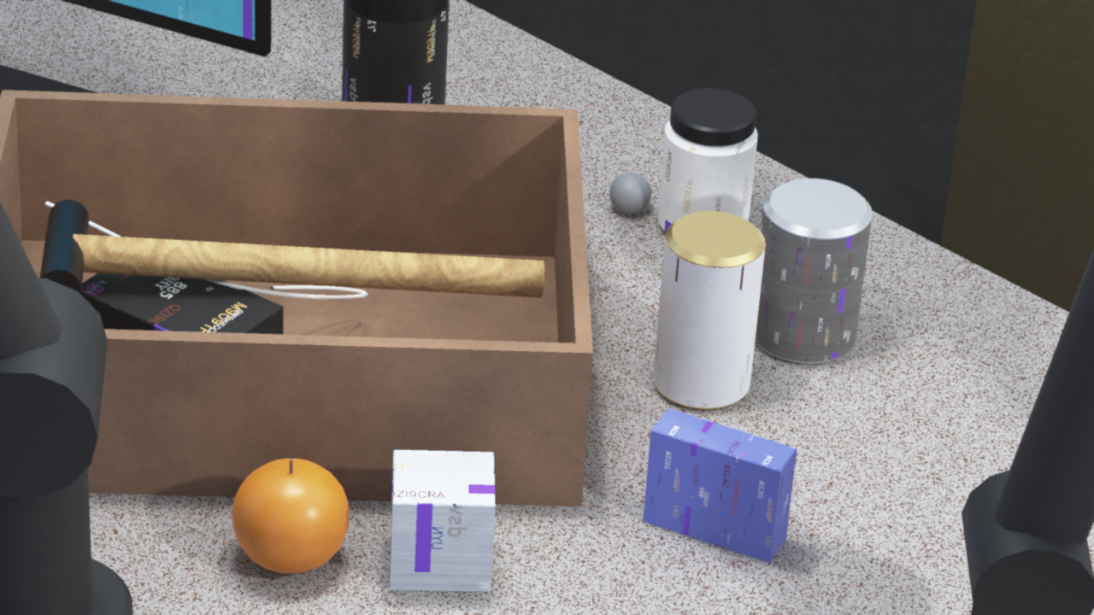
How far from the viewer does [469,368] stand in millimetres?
1950

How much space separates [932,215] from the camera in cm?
358.0

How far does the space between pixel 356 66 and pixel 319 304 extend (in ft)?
0.610

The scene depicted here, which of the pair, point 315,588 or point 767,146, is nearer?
point 315,588

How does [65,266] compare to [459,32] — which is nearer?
[65,266]

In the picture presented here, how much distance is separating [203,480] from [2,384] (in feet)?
1.010

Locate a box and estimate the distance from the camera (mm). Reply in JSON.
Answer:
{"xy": [719, 484], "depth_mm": 1959}

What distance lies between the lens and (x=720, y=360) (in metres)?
2.081

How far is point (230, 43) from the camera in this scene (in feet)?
7.234

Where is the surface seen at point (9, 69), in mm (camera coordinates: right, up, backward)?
(-414, 184, -2418)

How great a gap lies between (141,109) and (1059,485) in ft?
2.449

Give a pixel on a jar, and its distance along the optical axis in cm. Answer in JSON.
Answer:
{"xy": [708, 155], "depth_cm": 222.7}

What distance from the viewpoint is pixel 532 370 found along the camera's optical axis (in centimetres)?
195.1

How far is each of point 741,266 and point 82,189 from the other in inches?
19.16

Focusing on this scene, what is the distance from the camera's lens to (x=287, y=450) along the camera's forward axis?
1981mm

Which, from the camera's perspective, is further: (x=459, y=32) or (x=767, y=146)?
(x=767, y=146)

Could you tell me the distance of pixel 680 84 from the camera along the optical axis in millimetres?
3800

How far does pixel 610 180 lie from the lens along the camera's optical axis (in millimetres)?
2347

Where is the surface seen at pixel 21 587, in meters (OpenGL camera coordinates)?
(-0.301, -0.161, -1.800)
